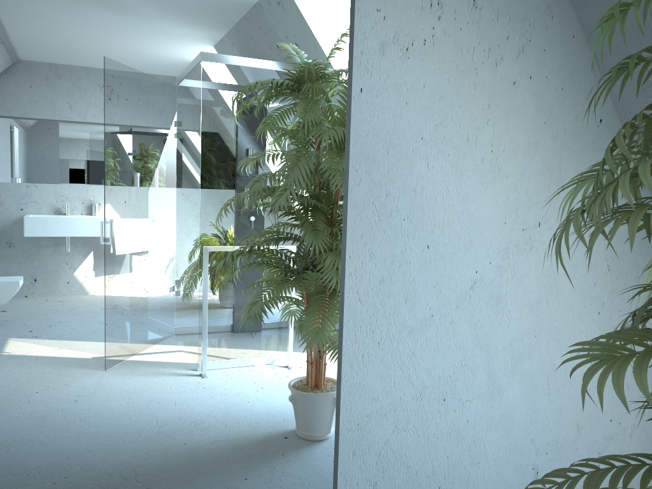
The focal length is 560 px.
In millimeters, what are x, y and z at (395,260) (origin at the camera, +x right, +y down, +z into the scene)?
(214, 50, 1751)

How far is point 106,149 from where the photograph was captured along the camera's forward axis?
4.61ft

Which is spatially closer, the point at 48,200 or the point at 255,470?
the point at 48,200

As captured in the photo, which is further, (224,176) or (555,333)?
(555,333)

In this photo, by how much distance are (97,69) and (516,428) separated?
1768 mm

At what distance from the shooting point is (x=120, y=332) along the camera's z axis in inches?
57.6

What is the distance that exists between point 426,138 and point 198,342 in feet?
2.99

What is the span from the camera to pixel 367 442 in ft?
5.83

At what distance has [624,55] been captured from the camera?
189cm

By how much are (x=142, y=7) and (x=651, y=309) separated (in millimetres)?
1345

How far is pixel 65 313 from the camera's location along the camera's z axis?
1.41m

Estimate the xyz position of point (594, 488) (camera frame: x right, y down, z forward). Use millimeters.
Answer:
(422, 384, 888)

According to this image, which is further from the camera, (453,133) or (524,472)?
(524,472)

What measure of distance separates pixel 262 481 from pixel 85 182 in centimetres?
98

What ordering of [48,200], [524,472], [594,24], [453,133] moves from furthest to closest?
[524,472]
[594,24]
[453,133]
[48,200]

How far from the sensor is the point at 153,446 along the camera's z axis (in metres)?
1.53

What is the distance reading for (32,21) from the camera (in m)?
1.32

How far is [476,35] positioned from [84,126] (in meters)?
1.20

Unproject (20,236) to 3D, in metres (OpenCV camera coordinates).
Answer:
(-0.73, -0.02, 1.35)

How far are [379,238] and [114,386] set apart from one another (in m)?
0.85

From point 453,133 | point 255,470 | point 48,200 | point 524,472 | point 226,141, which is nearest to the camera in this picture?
point 48,200

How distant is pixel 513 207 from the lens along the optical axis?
1.91 m

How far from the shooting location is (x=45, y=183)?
4.46 ft
